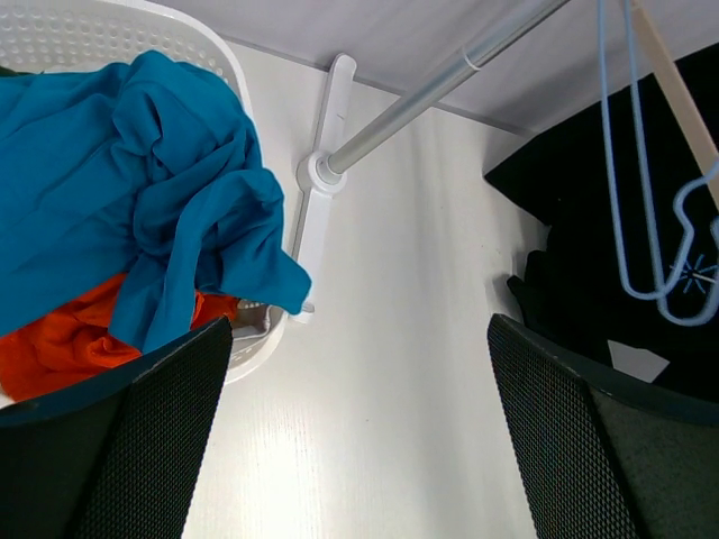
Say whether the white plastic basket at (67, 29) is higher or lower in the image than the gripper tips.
higher
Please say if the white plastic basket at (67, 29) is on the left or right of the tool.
left
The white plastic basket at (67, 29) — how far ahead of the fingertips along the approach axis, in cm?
~32.5 centimeters
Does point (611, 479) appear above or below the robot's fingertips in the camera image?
below
